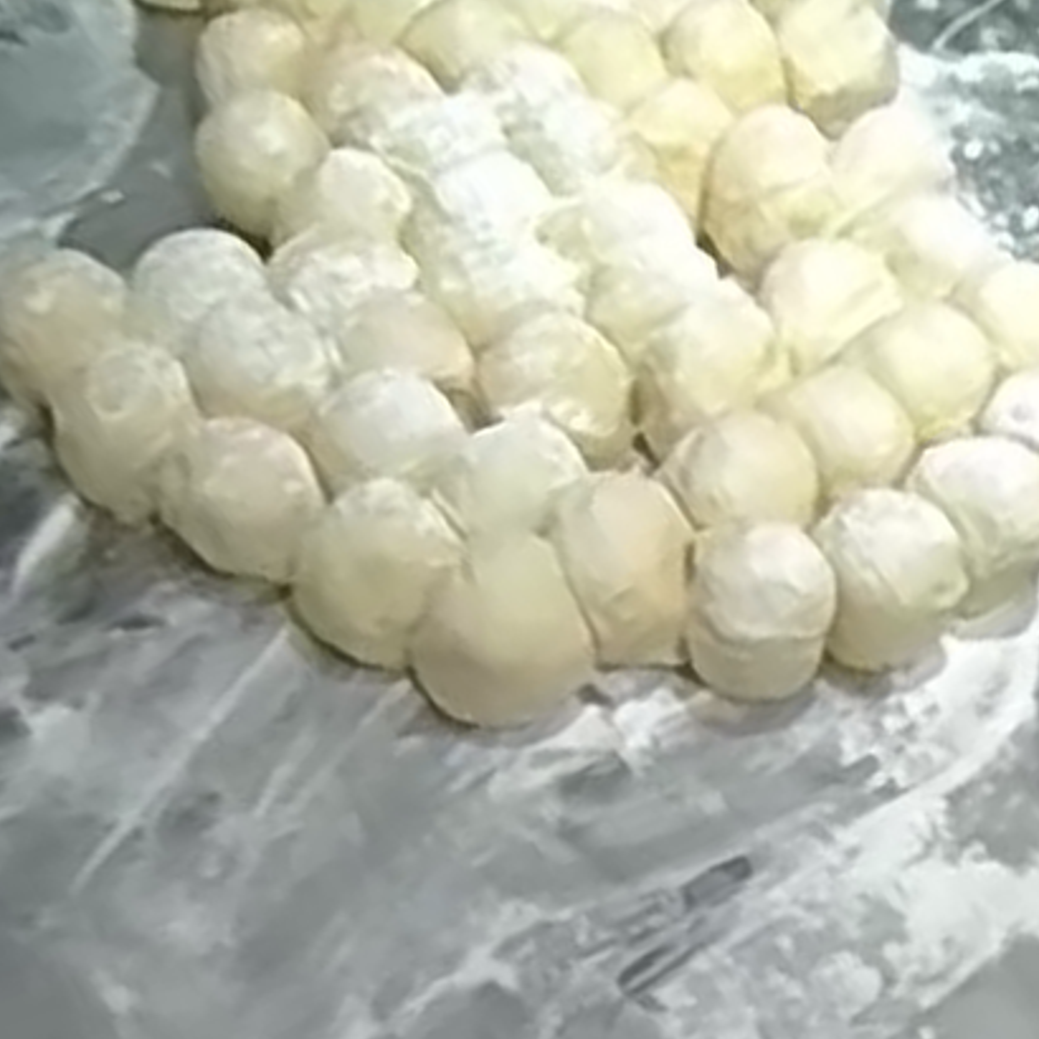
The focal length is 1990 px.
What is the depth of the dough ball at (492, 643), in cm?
64.9
